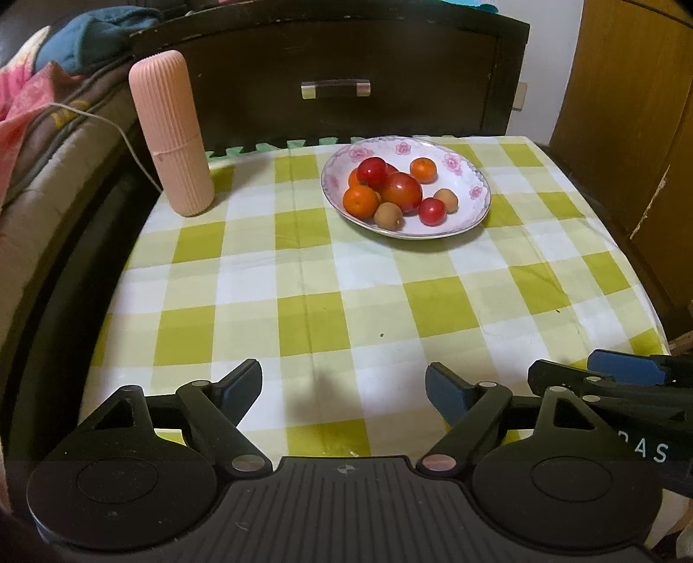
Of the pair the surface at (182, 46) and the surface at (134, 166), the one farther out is the surface at (134, 166).
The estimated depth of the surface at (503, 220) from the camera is 33.8 centimeters.
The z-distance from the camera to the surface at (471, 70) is 35.5 centimeters.
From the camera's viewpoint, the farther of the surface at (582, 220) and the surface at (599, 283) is the surface at (582, 220).
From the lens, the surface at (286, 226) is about 33.2 centimeters away.
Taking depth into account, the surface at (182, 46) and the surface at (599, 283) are 58.8 centimeters apart.
